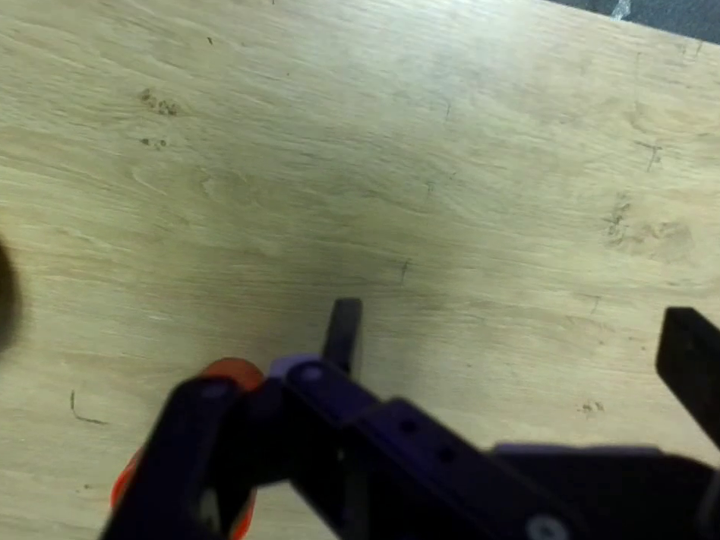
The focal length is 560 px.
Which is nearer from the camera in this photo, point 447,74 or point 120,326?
point 447,74

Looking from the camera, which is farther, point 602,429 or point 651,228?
point 602,429

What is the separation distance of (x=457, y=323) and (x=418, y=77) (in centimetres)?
18.8

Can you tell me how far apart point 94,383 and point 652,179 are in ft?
1.506

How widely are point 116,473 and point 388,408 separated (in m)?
0.478

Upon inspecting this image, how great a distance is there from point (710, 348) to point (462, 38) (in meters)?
0.290

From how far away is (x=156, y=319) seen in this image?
0.441m

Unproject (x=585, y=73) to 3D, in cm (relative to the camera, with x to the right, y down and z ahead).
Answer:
(15.3, -13.3, 36.9)

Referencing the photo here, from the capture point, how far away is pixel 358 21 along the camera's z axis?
36.2 centimetres

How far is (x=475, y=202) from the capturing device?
0.402 meters

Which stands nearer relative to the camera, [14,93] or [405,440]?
[405,440]

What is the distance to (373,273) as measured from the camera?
1.391 feet

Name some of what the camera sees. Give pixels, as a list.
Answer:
- cup (233, 370)

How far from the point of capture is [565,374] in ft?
1.484

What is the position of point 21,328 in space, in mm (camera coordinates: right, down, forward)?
(-260, 45, 447)

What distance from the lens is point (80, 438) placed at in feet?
1.585

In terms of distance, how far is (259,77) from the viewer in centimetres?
37.7

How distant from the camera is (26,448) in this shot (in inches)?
19.23
